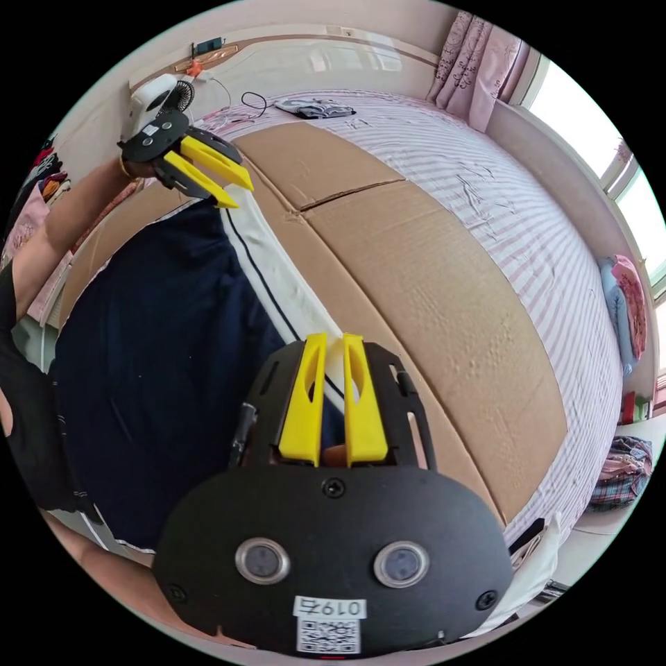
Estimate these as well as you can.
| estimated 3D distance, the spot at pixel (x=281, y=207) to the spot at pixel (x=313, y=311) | 207 millimetres |
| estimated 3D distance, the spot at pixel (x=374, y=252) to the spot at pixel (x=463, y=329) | 159 millimetres |
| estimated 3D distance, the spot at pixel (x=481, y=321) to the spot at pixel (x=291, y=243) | 286 millimetres |
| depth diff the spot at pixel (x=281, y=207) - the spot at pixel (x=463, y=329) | 49 millimetres |
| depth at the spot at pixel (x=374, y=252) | 251 millimetres |
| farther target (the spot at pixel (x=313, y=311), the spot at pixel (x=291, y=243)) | The spot at pixel (x=291, y=243) |
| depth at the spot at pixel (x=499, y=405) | 195 millimetres |
